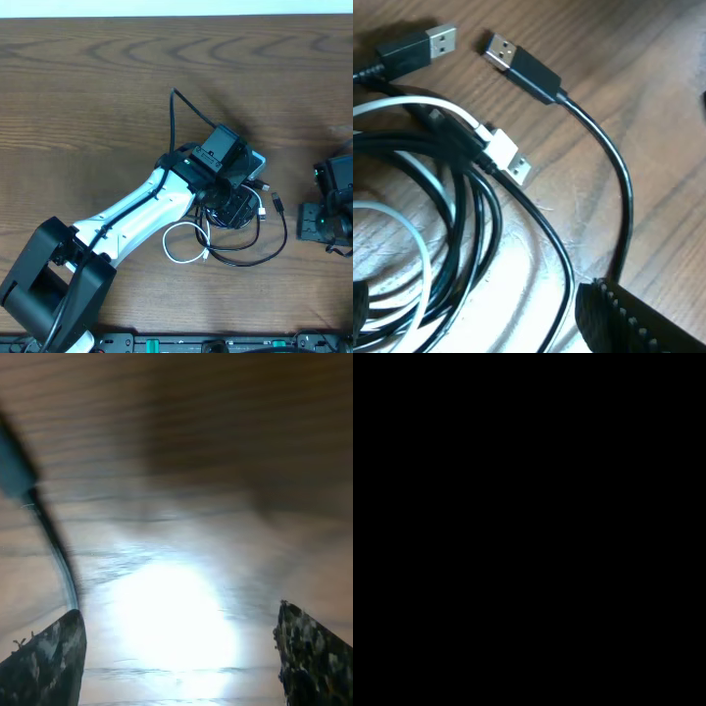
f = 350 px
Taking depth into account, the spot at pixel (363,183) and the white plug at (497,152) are 2.3 inches apart.
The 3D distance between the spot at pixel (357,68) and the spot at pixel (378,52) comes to 0.4 inches.
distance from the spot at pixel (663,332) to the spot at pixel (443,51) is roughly 5.0 inches
